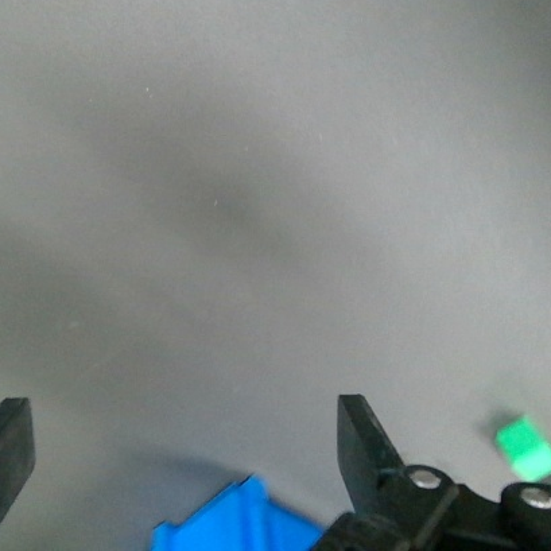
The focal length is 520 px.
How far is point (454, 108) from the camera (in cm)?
36.0
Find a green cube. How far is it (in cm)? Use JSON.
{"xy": [534, 460], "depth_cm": 49.4}
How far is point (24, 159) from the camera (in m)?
0.367
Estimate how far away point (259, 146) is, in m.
0.368
